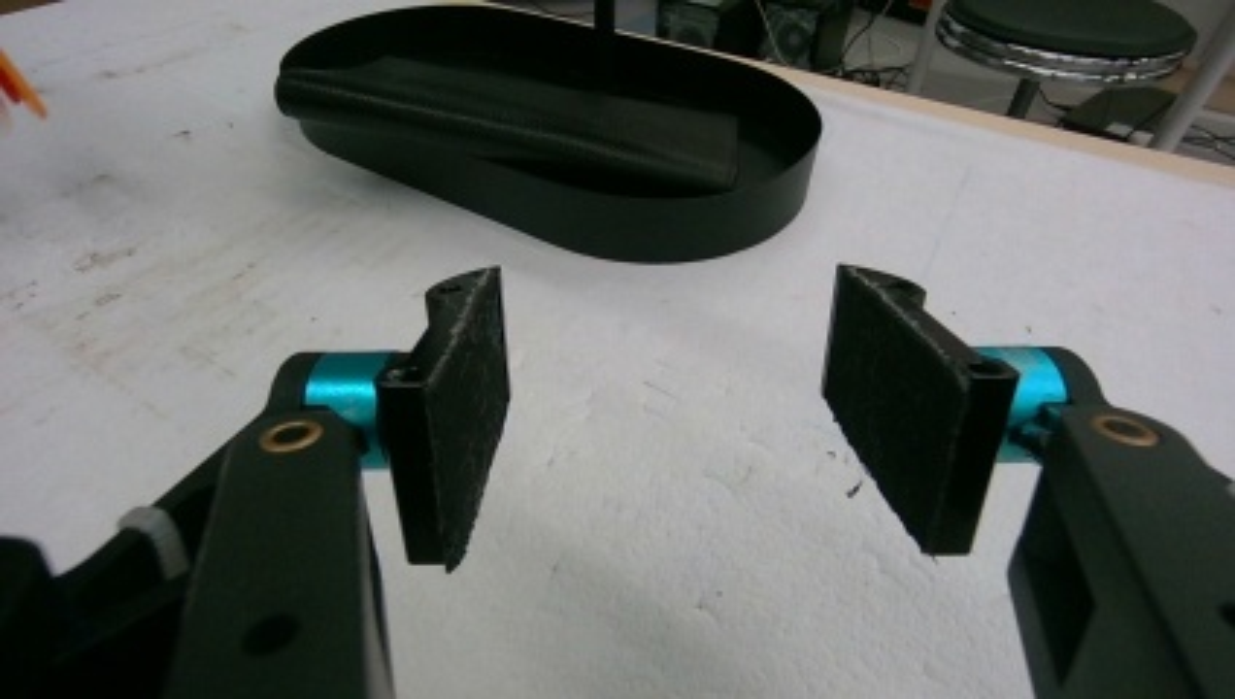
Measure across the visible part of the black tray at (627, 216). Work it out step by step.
Actual size ≈ 22.1 cm
Opposite edges: (279, 71), (805, 189)
Size in the image = √((805 − 279)² + (189 − 71)²) = 539 px
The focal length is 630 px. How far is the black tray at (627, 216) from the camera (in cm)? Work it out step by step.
Distance from the camera = focal length × actual size / size in the image = 630 × 22.1 / 539 = 25.8 cm
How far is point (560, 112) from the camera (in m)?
0.351
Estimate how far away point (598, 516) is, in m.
0.172
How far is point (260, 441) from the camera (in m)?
0.070
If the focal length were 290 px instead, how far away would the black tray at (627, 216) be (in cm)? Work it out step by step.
Distance from the camera = focal length × actual size / size in the image = 290 × 22.1 / 539 = 11.9 cm
